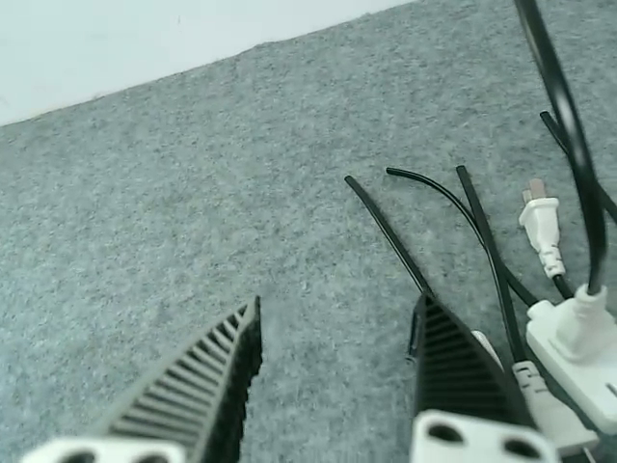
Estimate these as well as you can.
Along the camera's viewing axis, the small plug near (543, 221) is 22.6 cm out.
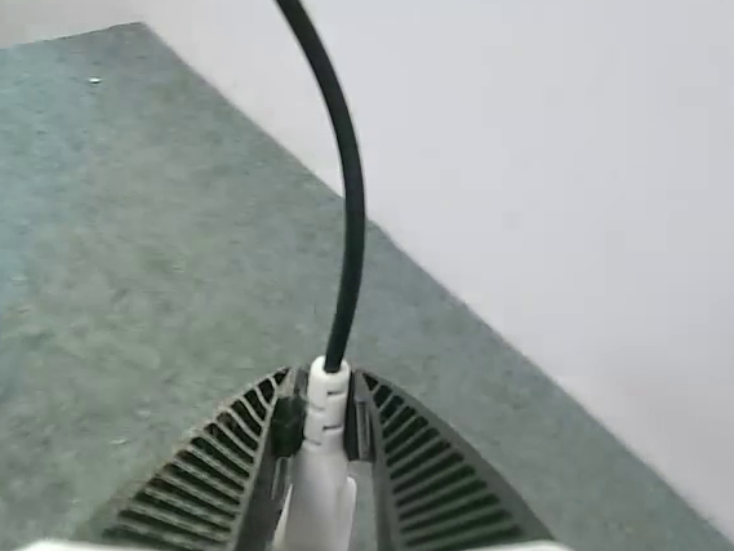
Along the camera's viewing axis, the white plug near (315, 478) is 12.5 cm out.
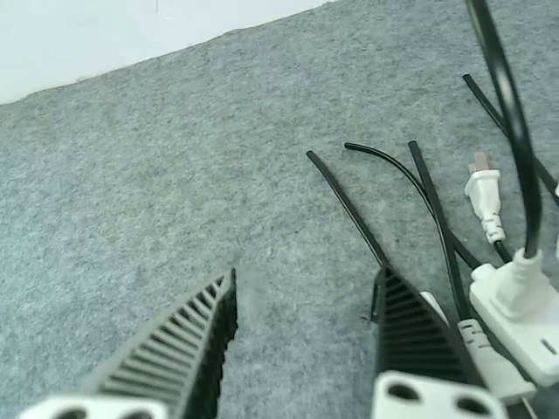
Along the camera's viewing axis, the counter near (130, 175) is 35.6 cm out.
